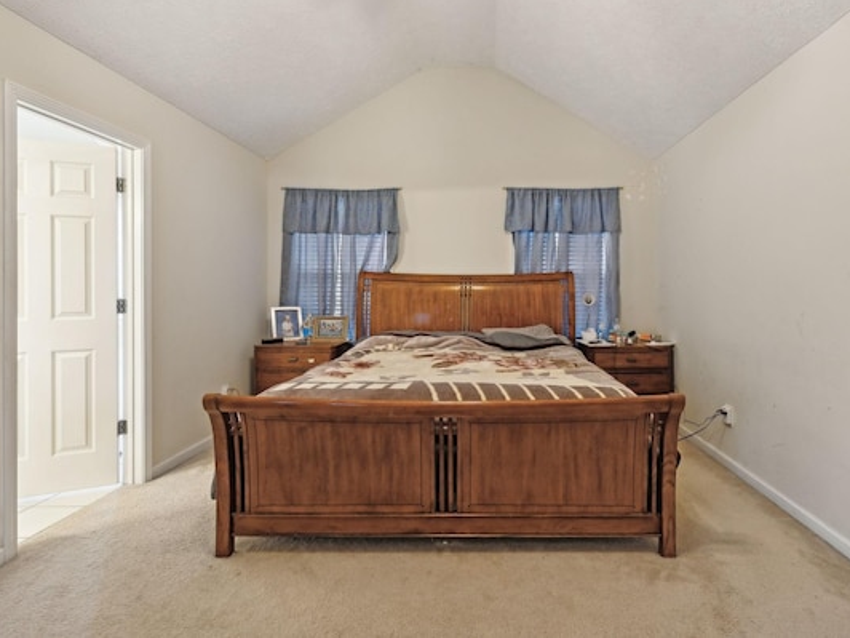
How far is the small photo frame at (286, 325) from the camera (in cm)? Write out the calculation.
Edge pixels: (286, 305), (286, 340)
Physical size: about 31.8 cm
Size in pixels = 340 - 305 = 35 px
Focal length: about 470 px
Depth = focal length * physical size / size in pixels = 470 * 31.8 / 35 = 427.0 cm
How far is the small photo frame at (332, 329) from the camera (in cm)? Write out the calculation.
Edge pixels: (310, 326), (349, 327)
Physical size: about 34.7 cm
Size in pixels = sqrt((349 - 310)^2 + (327 - 326)^2) = 39 px
Depth = focal length * physical size / size in pixels = 470 * 34.7 / 39 = 418.2 cm
